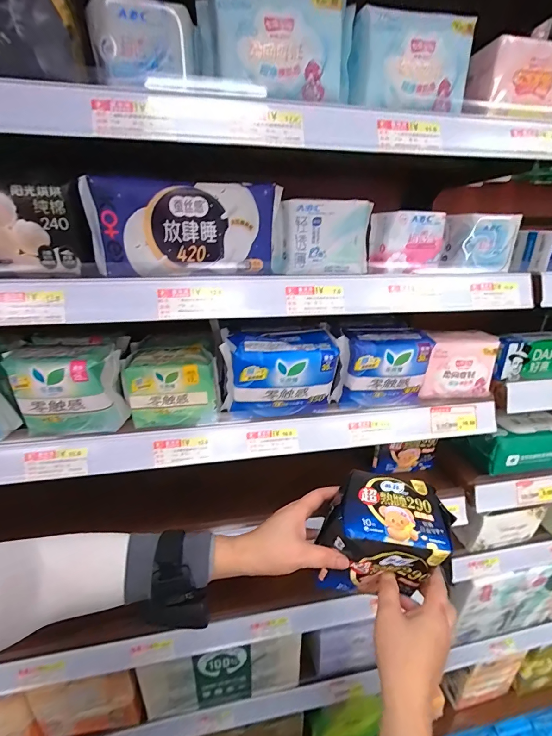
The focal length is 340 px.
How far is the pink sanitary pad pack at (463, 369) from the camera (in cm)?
48.7
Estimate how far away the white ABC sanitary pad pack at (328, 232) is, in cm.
37.6
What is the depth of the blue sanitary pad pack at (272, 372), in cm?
42.7
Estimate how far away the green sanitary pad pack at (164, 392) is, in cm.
43.8
